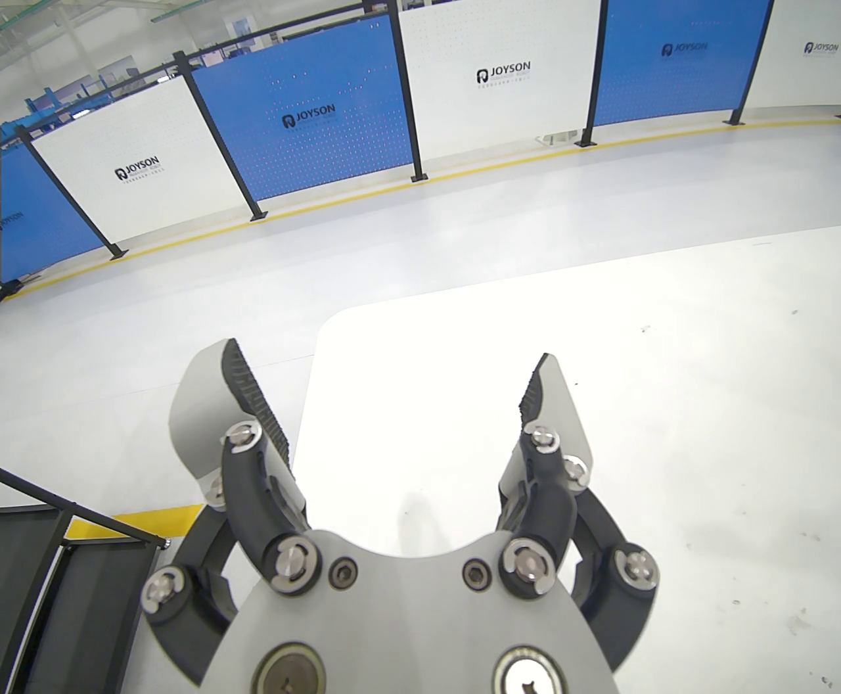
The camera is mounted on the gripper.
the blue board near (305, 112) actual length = 1.28 m
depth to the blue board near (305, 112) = 2.08 m
